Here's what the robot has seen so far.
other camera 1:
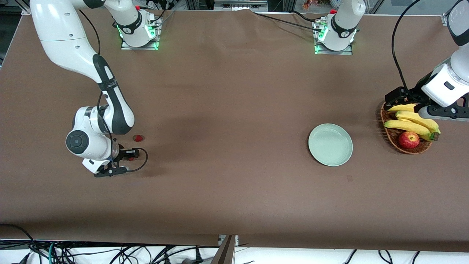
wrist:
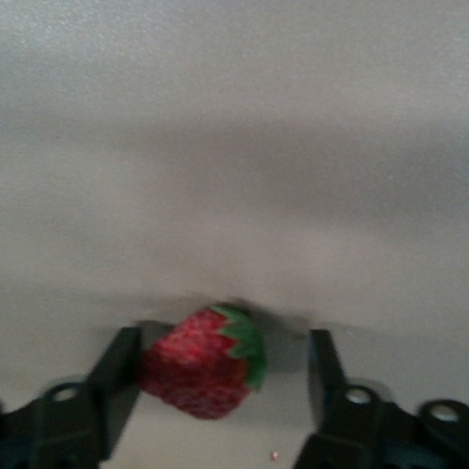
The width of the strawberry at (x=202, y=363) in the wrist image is 3.4 centimetres.
